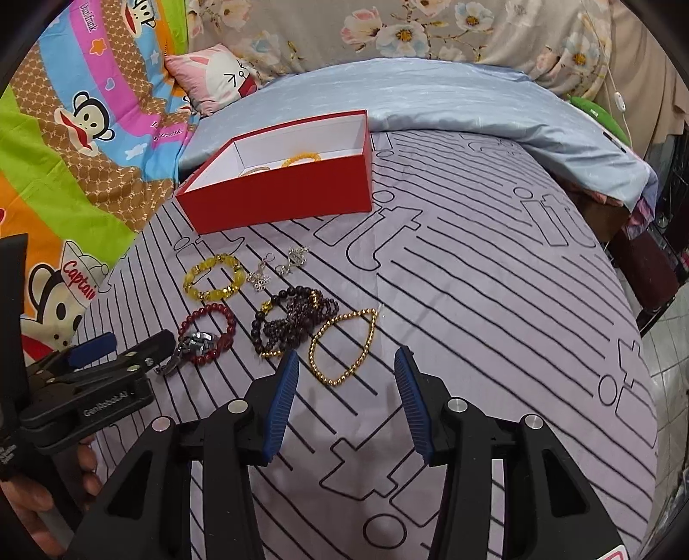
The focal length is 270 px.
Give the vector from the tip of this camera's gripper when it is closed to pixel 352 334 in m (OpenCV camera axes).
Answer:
(0.003, -0.004, 0.065)

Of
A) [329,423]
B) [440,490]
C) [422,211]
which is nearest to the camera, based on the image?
[440,490]

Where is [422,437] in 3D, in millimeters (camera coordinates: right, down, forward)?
(24, 46, 71)

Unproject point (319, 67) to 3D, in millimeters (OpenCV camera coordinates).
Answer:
(-119, -990, 879)

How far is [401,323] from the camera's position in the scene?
0.629 feet

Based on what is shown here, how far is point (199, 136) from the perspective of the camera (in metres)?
0.551

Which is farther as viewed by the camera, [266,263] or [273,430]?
[266,263]

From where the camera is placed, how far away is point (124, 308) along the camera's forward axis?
254 millimetres

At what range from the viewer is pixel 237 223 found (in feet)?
0.962

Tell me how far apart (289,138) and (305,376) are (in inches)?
14.32

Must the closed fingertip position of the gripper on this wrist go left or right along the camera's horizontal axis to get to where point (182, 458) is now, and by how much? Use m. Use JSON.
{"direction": "left", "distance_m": 0.052}

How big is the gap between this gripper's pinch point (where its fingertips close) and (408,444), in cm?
6.8

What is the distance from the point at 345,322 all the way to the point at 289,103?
2.087 feet

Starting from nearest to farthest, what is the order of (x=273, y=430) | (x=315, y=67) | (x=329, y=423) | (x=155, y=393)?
(x=273, y=430)
(x=329, y=423)
(x=155, y=393)
(x=315, y=67)

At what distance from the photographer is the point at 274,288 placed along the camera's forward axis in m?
0.232

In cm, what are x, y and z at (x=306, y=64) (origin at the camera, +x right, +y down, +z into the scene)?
(-17.5, -100.2, 86.6)

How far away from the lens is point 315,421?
6.22 inches

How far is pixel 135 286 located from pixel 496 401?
0.410 m

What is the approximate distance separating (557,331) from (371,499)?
0.178 m

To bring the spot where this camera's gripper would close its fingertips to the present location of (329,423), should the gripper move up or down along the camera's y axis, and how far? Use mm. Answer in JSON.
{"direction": "down", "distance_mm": 49}

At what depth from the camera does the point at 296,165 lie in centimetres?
23.0

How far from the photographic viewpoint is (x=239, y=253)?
0.270 metres

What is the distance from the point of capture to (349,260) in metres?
0.237

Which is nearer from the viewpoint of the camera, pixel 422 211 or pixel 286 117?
pixel 422 211

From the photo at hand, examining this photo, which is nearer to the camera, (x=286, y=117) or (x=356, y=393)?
(x=356, y=393)

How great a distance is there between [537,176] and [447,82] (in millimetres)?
544

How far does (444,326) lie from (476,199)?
0.549 feet
